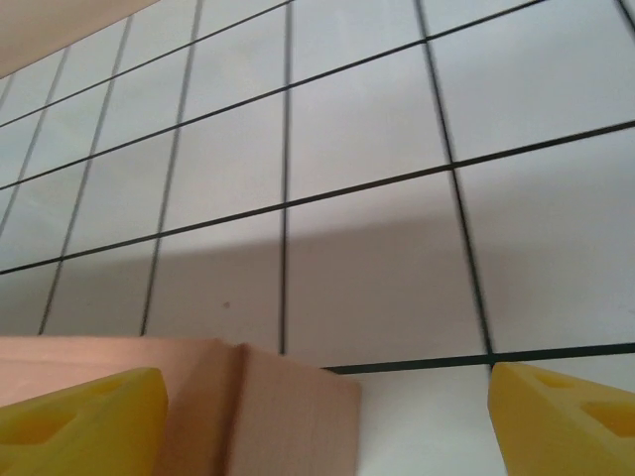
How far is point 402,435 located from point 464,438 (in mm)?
25

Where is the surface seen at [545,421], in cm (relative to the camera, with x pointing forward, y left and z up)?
(7.1, -4.2, -3.3)

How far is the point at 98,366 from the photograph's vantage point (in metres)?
0.109

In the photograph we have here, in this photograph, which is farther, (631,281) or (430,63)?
(430,63)

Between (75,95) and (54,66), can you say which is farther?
(54,66)

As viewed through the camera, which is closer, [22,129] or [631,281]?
[631,281]

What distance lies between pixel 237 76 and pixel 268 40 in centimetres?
4.0

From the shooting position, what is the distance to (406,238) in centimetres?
20.3

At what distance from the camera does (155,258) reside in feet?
0.884

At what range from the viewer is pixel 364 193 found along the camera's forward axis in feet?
0.734

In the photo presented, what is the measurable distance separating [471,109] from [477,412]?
157 millimetres

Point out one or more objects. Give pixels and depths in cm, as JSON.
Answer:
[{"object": "box", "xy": [279, 416], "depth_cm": 10.9}]

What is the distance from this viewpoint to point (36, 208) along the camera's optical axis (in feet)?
1.166

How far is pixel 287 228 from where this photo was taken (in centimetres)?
23.6

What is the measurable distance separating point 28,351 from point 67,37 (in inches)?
20.17

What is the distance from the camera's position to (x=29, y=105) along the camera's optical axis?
44.8cm

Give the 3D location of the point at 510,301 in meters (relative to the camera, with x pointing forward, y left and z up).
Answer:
(0.172, -0.085, -0.026)

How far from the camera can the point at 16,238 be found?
34.9 cm
